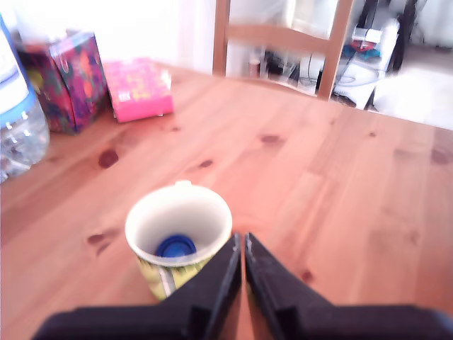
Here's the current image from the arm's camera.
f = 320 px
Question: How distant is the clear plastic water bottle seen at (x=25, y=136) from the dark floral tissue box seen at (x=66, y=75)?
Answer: About 97 mm

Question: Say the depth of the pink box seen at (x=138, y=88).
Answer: About 509 mm

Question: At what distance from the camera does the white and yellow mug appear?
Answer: About 287 mm

